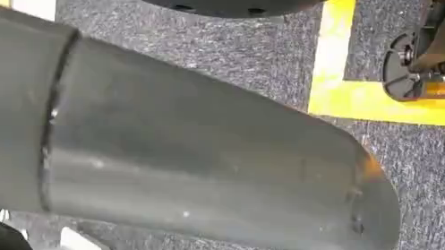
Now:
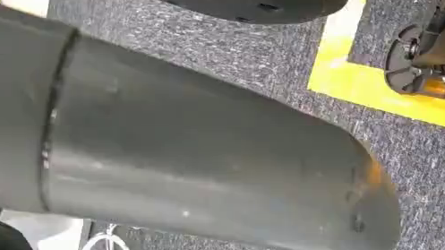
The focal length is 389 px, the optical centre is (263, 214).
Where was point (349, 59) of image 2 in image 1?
[345, 77]
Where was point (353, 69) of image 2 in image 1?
[350, 86]
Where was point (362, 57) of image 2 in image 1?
[357, 74]
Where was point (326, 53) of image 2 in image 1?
[321, 75]
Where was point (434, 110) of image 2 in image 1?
[440, 112]
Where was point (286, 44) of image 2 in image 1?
[280, 74]
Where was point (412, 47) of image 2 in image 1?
[406, 53]
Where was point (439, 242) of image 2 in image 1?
out of view
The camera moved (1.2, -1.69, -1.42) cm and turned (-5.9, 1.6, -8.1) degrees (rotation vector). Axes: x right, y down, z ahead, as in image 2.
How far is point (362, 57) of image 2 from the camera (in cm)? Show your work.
Match in image 1: (357, 74)
Lens distortion: small
With the camera's turn undone = (357, 74) rotated by (5.9, -1.6, 8.1) degrees = (372, 43)
Parallax in y = 43 − 57 = -14 px
Pixels from centre = 43 − 214 = -171 px
Depth = (focal length × move down − pixels from centre × move ahead) ÷ parallax = (389 × (-1.69) − (-171) × (-1.42)) ÷ (-14) = (-657.41 − 242.82) ÷ (-14) = -900.23 ÷ (-14) = 64.3 cm
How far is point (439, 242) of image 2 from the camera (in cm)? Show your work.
Match in image 1: out of view, so can't triangulate
Estimated depth ≈ 57.7 cm
